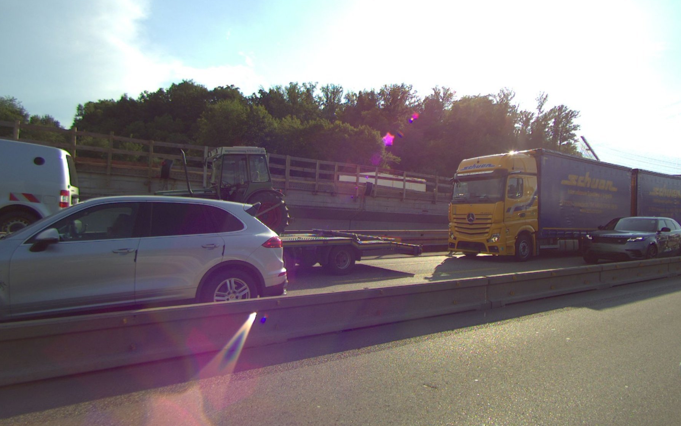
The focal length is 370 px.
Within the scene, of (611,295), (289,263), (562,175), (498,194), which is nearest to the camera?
(289,263)

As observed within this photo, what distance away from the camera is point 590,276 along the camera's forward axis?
840cm

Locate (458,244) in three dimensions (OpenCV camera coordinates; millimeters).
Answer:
(4489, 1144, 14338)

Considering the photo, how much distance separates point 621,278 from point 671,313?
354 cm

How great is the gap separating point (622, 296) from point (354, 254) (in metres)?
5.66

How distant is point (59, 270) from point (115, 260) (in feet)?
1.76

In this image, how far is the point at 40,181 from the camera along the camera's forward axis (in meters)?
6.46

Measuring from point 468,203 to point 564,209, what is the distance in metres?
4.43

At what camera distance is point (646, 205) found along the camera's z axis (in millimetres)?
19763

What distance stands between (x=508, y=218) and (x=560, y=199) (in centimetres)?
344

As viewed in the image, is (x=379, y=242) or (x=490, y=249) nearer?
(x=379, y=242)

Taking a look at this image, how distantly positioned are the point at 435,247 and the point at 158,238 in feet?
48.5

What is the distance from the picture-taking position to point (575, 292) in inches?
296

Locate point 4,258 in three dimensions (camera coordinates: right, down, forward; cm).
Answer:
(-347, 45, 381)

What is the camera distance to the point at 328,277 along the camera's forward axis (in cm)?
853

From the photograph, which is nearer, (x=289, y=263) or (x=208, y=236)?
(x=208, y=236)

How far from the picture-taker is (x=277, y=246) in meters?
5.49

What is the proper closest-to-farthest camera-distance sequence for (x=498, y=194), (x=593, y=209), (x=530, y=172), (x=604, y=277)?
1. (x=604, y=277)
2. (x=498, y=194)
3. (x=530, y=172)
4. (x=593, y=209)

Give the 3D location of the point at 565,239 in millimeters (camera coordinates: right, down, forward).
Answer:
(9203, 1038, 15470)

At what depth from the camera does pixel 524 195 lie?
13697 millimetres

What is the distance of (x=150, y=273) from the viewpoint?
4.52 metres

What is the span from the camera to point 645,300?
6977 mm

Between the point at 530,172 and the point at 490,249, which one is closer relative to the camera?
the point at 490,249
